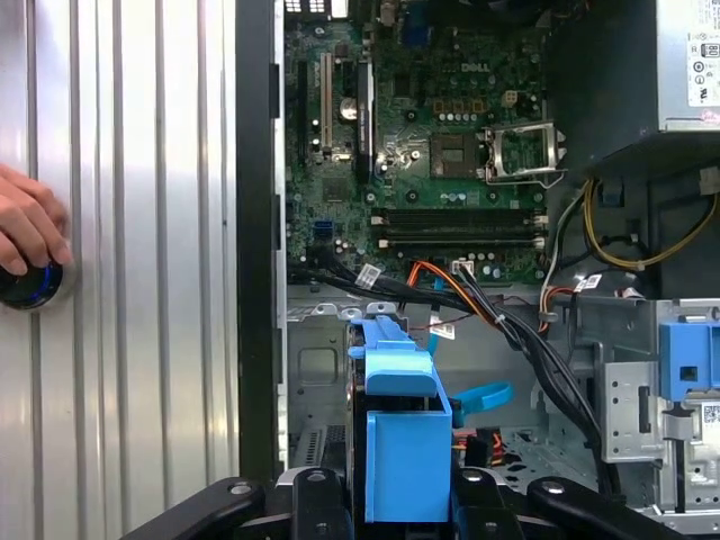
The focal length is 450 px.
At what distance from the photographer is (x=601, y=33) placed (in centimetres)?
33.5

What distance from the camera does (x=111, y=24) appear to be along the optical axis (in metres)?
0.424

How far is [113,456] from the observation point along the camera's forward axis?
1.363 feet

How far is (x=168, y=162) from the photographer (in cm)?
42.3

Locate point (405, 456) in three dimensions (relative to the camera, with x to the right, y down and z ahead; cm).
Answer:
(1.2, 4.4, 10.9)

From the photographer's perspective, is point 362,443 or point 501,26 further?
point 501,26

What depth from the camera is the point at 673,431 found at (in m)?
0.266

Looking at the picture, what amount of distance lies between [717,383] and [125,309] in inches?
18.14

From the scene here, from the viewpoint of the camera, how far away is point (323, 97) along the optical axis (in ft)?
1.296

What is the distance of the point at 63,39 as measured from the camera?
1.383ft

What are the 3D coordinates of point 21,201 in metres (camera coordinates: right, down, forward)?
(-0.278, -0.061, 0.365)

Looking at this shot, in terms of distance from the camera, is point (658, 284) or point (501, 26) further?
point (658, 284)

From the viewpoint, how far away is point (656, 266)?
0.413m

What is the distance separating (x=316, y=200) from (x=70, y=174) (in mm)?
237

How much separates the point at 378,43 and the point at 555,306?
0.290m

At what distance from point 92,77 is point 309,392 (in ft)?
1.194

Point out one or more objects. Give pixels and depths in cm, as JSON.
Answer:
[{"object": "motherboard", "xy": [439, 135], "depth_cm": 41.2}, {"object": "blue-ringed button", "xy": [28, 285], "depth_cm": 37.6}]

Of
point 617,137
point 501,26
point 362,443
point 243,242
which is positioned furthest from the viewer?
point 501,26
